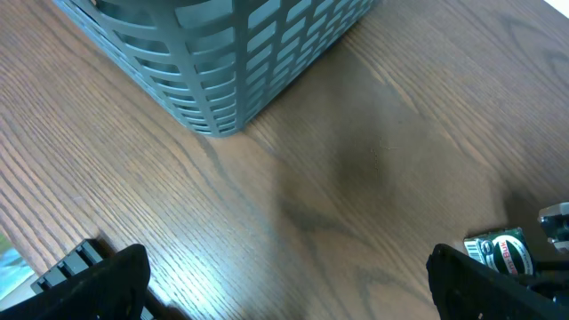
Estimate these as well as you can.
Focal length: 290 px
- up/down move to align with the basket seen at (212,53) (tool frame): Up by 0.055m
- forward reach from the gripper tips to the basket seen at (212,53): 0.097m
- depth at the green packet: 0.326m
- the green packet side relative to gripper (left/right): Right
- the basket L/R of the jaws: Left
